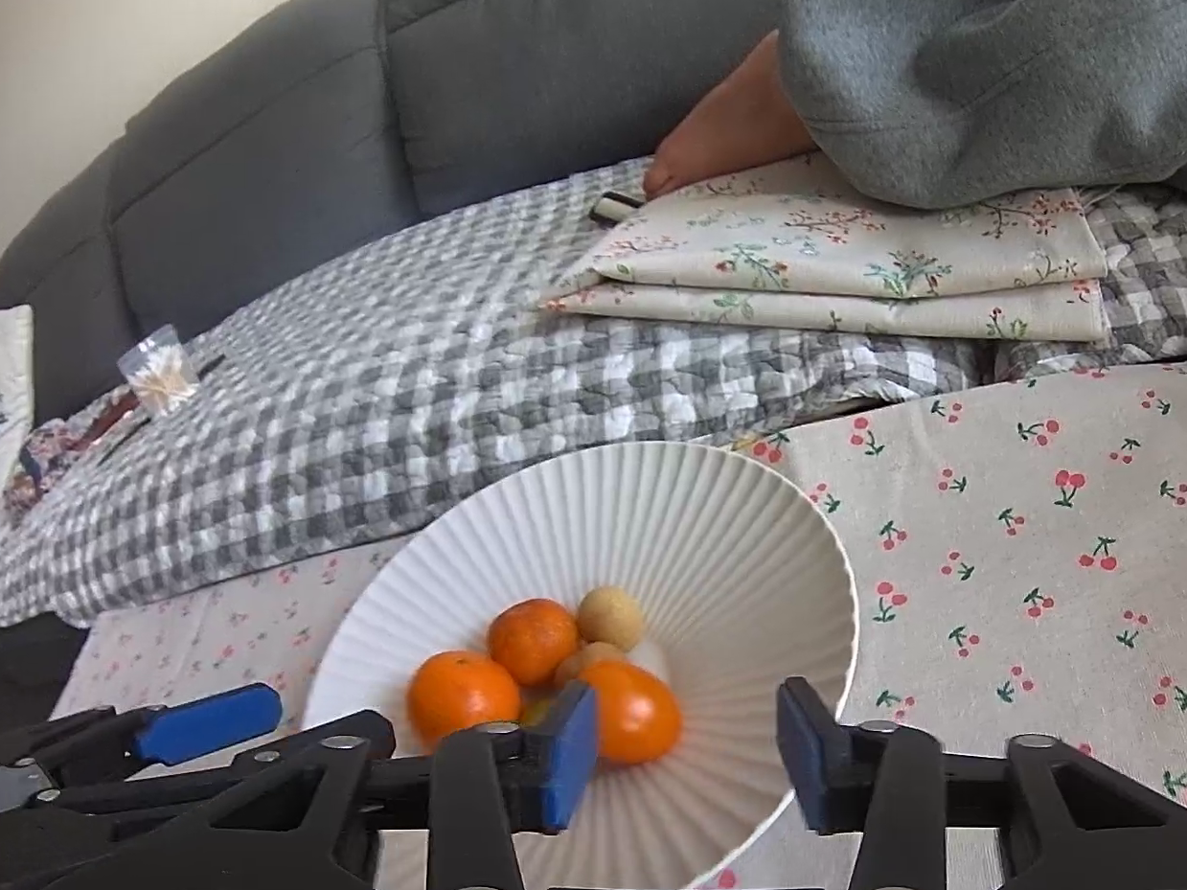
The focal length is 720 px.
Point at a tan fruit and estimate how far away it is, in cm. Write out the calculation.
Location: (609, 616)
Endpoints: (580, 606), (644, 626)
Apparent span = √((644 - 580)² + (626 - 606)²) = 67 px
Real span ≈ 2.6 cm
Distance = focal length · real span / apparent span = 720 · 2.6 / 67 = 27.9 cm
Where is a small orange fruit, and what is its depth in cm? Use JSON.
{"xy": [530, 638], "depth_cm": 26.4}
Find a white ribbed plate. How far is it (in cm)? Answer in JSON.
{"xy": [737, 573], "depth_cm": 26.8}
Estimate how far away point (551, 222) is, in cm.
63.0
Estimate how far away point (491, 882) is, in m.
0.061
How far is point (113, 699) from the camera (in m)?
0.383
